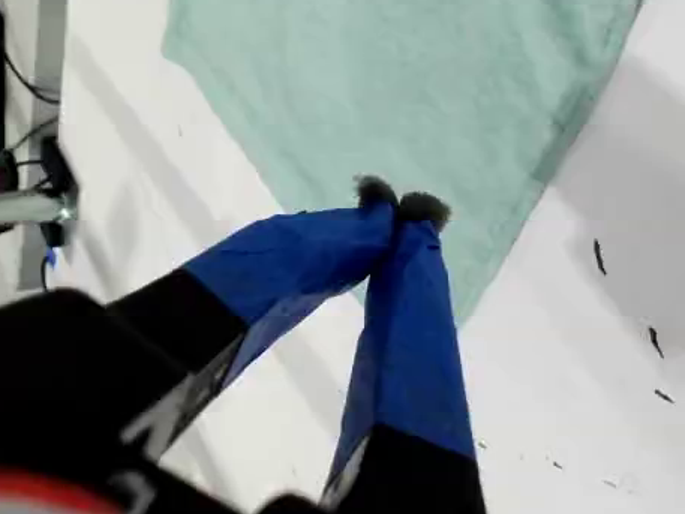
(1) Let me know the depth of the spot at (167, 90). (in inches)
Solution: 17.6
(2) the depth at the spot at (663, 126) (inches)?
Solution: 7.8
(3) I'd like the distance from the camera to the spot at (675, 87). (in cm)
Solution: 19.3
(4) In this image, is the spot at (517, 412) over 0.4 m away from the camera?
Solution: no
